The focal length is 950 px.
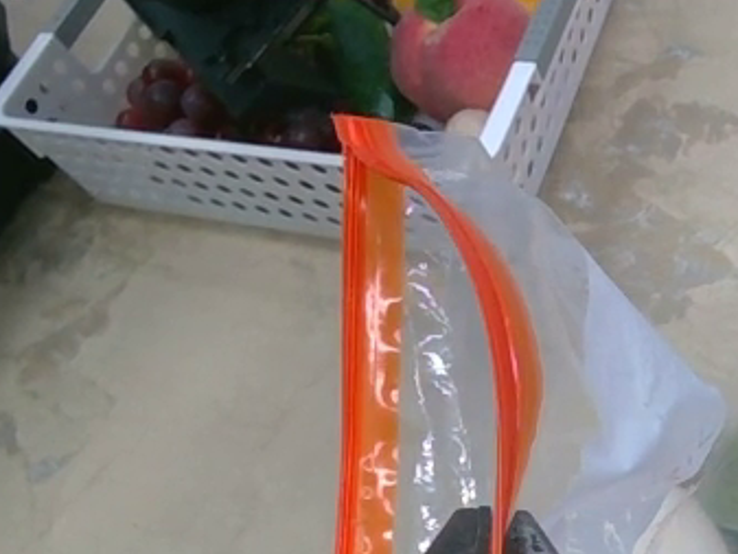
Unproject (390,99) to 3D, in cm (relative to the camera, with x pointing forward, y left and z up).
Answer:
(50.3, -1.3, 9.3)

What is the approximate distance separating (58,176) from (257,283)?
0.605ft

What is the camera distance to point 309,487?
1.416 feet

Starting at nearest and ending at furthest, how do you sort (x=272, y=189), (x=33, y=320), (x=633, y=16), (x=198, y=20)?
(x=198, y=20), (x=272, y=189), (x=633, y=16), (x=33, y=320)

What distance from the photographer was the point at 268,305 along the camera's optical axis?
49.9cm

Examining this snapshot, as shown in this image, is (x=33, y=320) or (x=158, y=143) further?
(x=33, y=320)

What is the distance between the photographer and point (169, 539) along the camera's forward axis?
0.45 metres

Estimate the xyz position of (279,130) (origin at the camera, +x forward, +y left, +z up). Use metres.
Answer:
(0.495, 0.044, 0.074)

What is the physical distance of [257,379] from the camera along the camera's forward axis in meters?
0.47

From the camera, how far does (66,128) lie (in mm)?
513

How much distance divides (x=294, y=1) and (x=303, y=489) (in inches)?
8.45

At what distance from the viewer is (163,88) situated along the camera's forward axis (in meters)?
0.53

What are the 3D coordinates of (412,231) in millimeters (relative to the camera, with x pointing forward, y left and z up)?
(183, -9, 9)

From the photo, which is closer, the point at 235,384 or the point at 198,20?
the point at 198,20

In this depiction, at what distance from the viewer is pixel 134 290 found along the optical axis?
54.2 centimetres

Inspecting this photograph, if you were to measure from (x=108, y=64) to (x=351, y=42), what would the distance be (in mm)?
159

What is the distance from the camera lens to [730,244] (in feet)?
1.36

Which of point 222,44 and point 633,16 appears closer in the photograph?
point 222,44

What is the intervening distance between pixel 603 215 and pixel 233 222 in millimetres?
203

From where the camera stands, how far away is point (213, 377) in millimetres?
487

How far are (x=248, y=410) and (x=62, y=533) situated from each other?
10.4 centimetres

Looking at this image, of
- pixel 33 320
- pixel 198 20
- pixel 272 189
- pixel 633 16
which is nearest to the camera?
pixel 198 20

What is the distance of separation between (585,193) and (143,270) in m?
0.25
